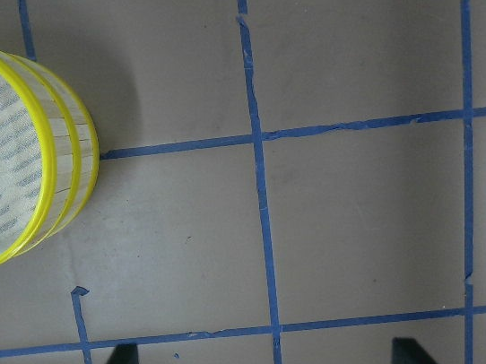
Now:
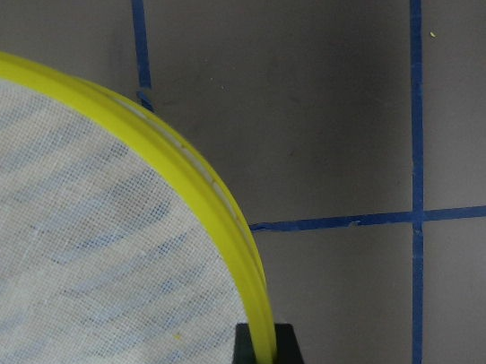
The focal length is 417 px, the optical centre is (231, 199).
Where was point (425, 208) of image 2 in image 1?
[474, 106]
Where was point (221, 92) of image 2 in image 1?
[304, 15]
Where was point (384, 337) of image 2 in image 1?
[440, 218]
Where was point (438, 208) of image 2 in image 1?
[485, 105]
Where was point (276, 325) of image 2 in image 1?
on the gripper
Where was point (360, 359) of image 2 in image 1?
[420, 238]
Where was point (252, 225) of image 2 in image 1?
[330, 125]
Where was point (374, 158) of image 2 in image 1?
[430, 64]
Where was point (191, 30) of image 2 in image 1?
out of view
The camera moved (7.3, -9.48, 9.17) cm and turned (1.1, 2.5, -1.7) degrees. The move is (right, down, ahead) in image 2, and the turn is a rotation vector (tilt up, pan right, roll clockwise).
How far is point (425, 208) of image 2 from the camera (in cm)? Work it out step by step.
Match in image 1: (474, 106)
Lens distortion: small
With the camera's turn undone = (474, 106) rotated by (-1.1, -2.5, 1.7) degrees = (452, 123)
Parallax in y = 123 − 208 = -85 px
Pixels from centre = 123 − 199 = -76 px
Depth = (focal length × move down − pixels from centre × move ahead) / parallax = (417 × (-9.48) − (-76) × 9.17) / (-85) = (-3953.16 − (-696.92)) / (-85) = -3256.24 / (-85) = 38.3 cm
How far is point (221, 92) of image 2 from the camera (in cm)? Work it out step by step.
Match in image 1: (304, 15)
Lens distortion: small
With the camera's turn undone = (304, 15) rotated by (-1.1, -2.5, 1.7) degrees = (290, 28)
Parallax in x = 290 − 221 = 69 px
Pixels from centre = 290 − 231 = 59 px
Depth = (focal length × move right − pixels from centre × move ahead) / parallax = (417 × 7.3 − 59 × 9.17) / 69 = (3044.1 − 541.03) / 69 = 2503.07 / 69 = 36.3 cm
